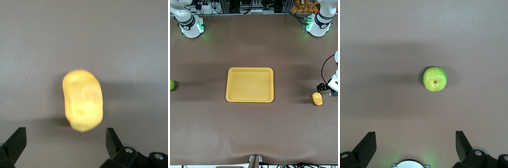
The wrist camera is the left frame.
How far ahead along the tool axis is the yellow-orange potato at [82, 100] from the TCP?
Counting only the direction the gripper points, the yellow-orange potato at [82, 100] is ahead of the jaw tips by 2.4 centimetres.
Does the end effector need a leftward or rightward shift to align with the yellow-orange potato at [82, 100]?
To reach the yellow-orange potato at [82, 100], the hand has to go right.
Determine the vertical component, in the gripper camera image, of the yellow-orange potato at [82, 100]'s offset from the gripper's pointing line.
In the end effector frame, the vertical misalignment between the approach axis and the yellow-orange potato at [82, 100] is 4.0 centimetres up.
